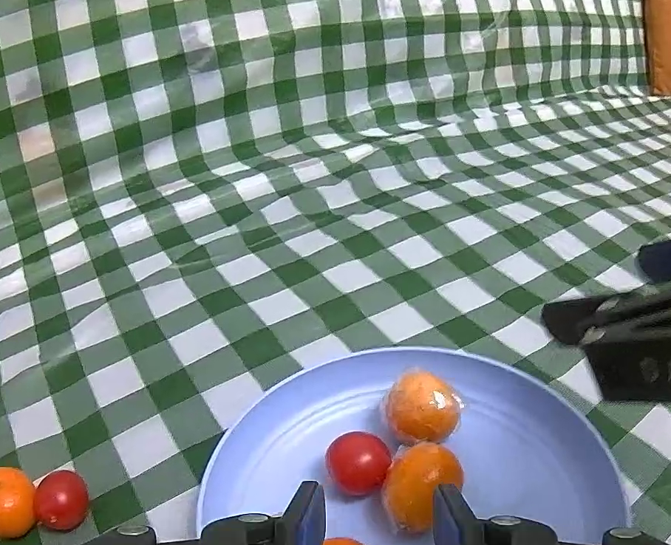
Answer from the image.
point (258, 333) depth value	35cm
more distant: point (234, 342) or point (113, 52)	Point (113, 52)
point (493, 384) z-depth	29cm
